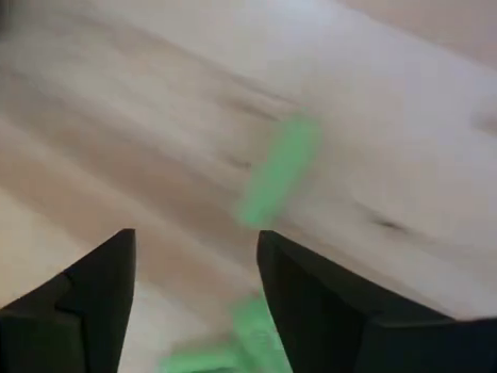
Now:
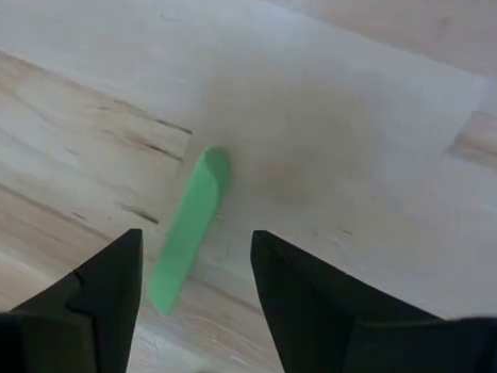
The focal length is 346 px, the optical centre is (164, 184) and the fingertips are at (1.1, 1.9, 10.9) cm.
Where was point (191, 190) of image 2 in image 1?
[283, 145]
